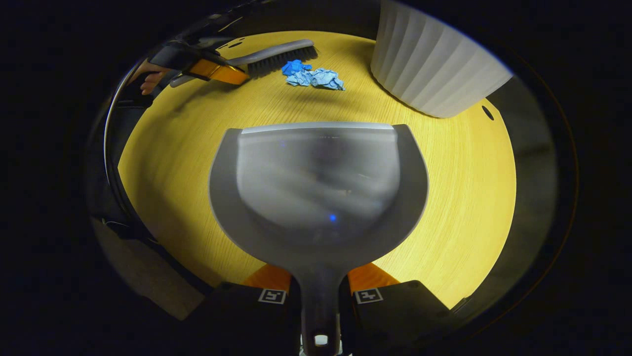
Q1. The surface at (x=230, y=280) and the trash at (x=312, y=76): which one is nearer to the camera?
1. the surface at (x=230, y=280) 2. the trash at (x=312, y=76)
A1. 1

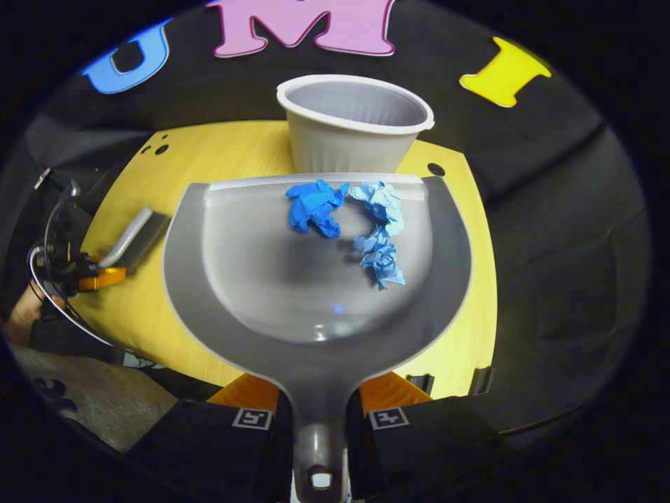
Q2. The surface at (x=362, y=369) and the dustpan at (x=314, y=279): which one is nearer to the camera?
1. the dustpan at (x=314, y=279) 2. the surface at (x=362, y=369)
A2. 2

